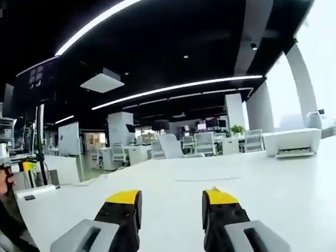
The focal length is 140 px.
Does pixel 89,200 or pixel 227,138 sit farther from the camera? Pixel 227,138
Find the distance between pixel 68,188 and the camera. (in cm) 45 centimeters
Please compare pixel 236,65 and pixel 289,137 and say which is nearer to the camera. Pixel 289,137
